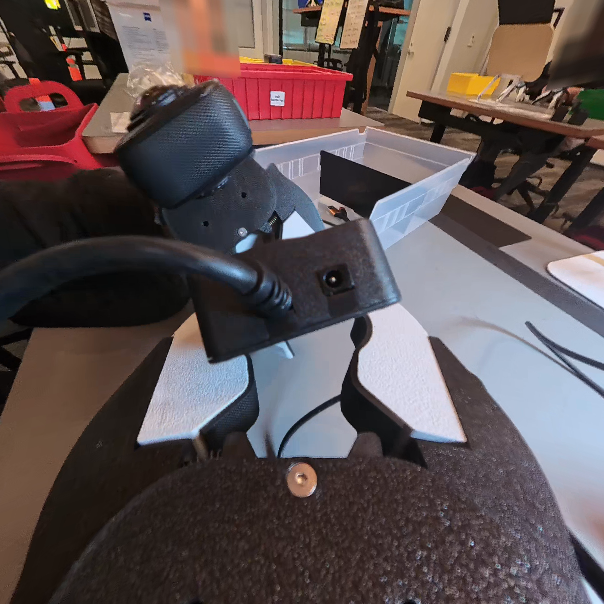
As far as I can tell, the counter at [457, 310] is 11.8 inches from the camera.
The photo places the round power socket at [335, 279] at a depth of 2.7 inches.
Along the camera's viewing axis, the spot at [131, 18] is 36.3 inches out.
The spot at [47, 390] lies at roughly 8.3 inches from the camera.
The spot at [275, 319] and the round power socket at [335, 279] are 0.8 inches apart.
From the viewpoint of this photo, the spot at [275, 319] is 2.7 inches away.
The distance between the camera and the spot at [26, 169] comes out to 18.9 inches.
